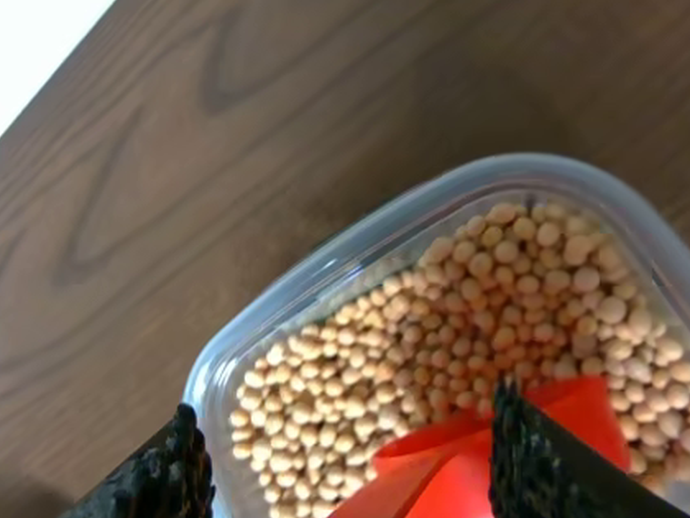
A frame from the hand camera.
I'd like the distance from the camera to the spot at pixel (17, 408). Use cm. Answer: Roughly 31.9 cm from the viewpoint.
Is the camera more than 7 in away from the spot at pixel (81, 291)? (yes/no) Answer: yes
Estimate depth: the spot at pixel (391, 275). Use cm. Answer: I'd estimate 17.2 cm.
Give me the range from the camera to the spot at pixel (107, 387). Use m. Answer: It's 0.289 m away.
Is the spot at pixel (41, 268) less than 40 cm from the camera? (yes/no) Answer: yes
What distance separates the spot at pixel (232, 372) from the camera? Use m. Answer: Its depth is about 0.180 m.
